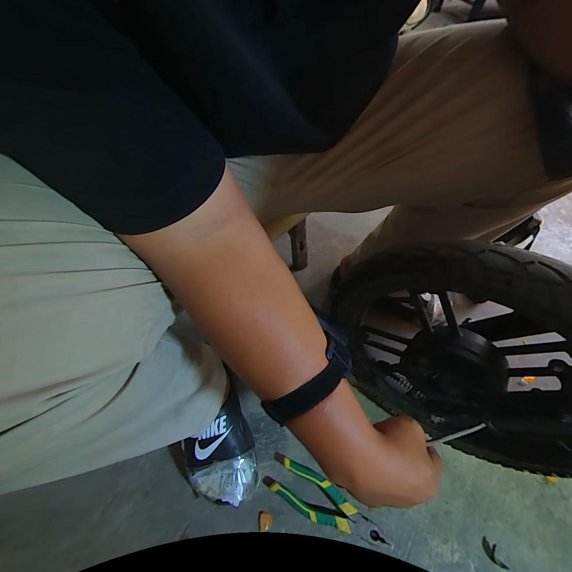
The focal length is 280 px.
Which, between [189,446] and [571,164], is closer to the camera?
[571,164]

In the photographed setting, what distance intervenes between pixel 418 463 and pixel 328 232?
0.62m

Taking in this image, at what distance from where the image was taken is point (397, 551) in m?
0.44

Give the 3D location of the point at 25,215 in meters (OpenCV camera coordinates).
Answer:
(-0.131, -0.035, 0.141)

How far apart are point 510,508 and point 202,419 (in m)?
0.54

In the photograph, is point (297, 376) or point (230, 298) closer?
point (230, 298)

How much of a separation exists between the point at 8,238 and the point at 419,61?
1.247ft

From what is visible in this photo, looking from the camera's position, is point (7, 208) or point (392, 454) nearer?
point (7, 208)

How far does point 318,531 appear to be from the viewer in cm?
45.7

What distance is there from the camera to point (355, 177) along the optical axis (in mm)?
348

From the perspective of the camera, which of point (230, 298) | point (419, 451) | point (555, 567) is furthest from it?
point (555, 567)

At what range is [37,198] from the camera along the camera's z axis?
0.500ft

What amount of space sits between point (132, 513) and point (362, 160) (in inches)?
25.29

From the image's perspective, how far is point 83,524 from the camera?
0.45 metres

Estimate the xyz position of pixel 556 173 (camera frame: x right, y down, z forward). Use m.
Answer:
(0.230, -0.096, 0.238)

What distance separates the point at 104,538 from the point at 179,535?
11.8 centimetres

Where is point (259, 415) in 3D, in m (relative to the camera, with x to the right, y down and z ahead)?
(-0.052, 0.253, 0.546)

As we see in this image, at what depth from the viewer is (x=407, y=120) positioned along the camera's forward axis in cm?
30.9

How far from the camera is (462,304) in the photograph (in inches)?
26.34

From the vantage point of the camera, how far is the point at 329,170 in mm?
341

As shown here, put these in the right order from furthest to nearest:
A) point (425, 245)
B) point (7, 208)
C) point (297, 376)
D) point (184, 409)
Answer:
1. point (184, 409)
2. point (425, 245)
3. point (297, 376)
4. point (7, 208)

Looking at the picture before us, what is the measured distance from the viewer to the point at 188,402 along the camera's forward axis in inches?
14.25

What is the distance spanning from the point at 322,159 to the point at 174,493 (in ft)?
1.89
